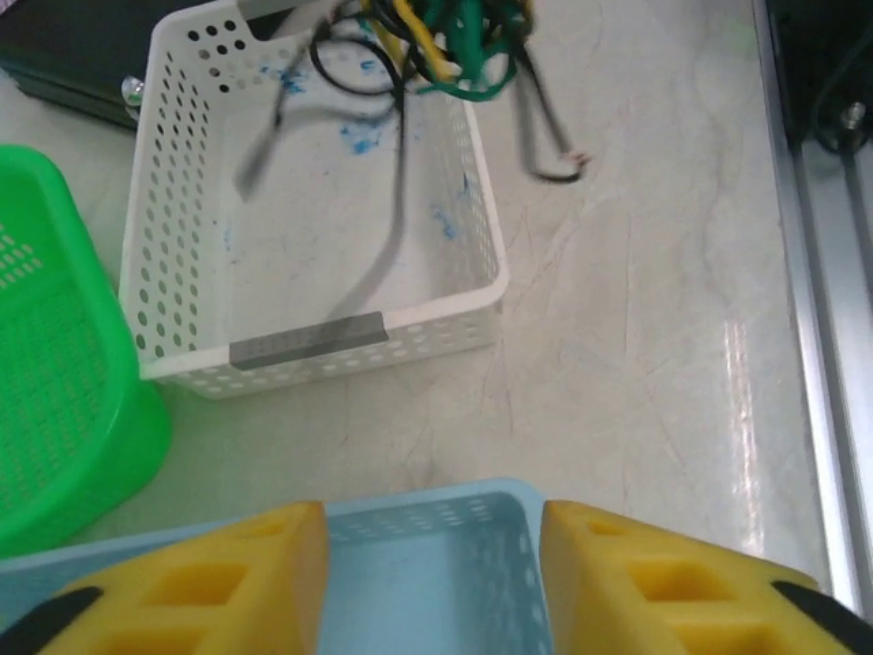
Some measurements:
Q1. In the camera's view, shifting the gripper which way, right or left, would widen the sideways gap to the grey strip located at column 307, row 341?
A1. Right

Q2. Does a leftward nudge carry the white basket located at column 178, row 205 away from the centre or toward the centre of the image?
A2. Away from the centre

